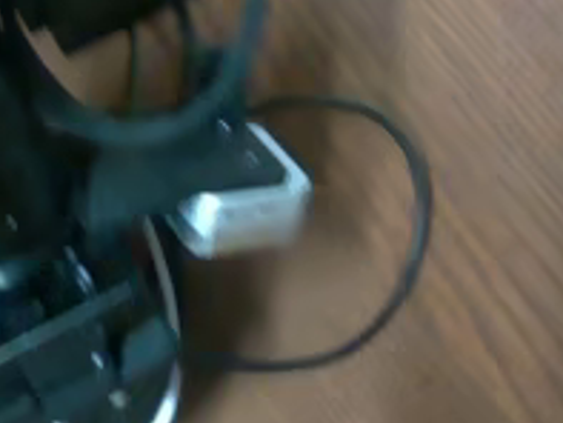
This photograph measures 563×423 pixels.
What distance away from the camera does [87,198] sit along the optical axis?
289 millimetres

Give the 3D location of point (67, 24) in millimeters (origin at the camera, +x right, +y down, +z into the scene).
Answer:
(-55, -48, 238)

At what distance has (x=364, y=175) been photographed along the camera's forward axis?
0.446 metres

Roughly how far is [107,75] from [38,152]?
17.5 cm

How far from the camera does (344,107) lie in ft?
1.491

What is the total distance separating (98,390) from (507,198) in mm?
241

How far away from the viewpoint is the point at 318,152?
445 mm

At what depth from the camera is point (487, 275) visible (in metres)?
0.442

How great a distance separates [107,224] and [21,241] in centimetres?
3.0

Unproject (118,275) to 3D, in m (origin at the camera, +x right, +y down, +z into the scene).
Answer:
(-0.051, 0.020, 0.286)

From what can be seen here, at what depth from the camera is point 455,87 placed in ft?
1.546

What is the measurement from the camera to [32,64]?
263mm

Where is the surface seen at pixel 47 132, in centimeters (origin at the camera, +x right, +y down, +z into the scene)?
(-7.0, -2.4, 27.5)

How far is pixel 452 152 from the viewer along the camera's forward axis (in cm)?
45.9

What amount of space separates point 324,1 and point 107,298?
242mm

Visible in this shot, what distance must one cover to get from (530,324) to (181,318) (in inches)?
6.20

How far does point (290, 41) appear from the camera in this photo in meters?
0.462
